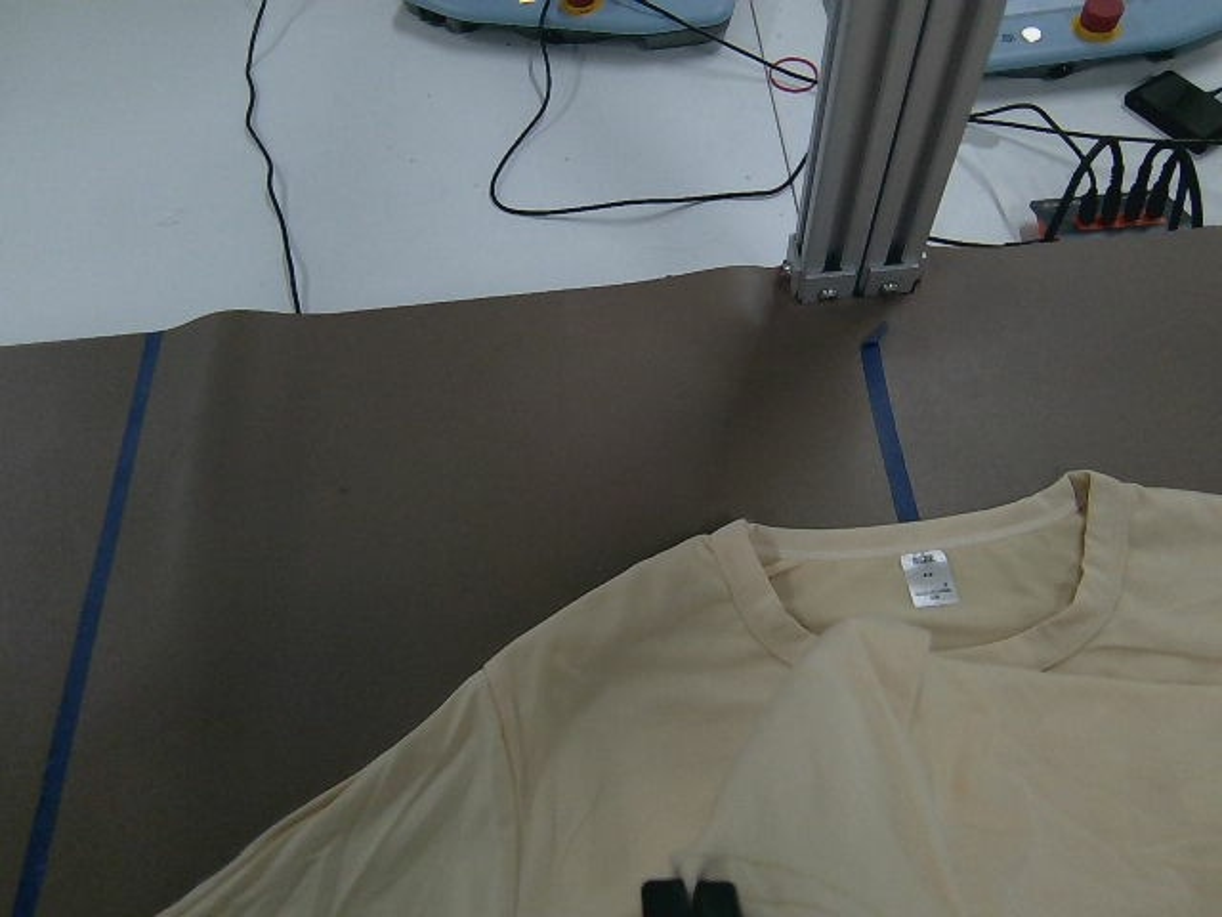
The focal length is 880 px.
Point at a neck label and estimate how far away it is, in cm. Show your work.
Pixel: (925, 575)
Edges: (922, 553), (937, 606)
Size in pixels = √((937 - 922)² + (606 - 553)²) = 55 px
Real size ≈ 2.5 cm
Depth = focal length × real size / size in pixels = 880 × 2.5 / 55 = 40.0 cm
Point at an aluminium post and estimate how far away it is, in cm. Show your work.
Pixel: (867, 132)
Edges: (810, 137), (953, 159)
Size in pixels = √((953 - 810)² + (159 - 137)²) = 145 px
Real size ≈ 6.6 cm
Depth = focal length × real size / size in pixels = 880 × 6.6 / 145 = 40.1 cm
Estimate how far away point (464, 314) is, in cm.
49.9
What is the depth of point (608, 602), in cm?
40.4
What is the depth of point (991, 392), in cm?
44.9
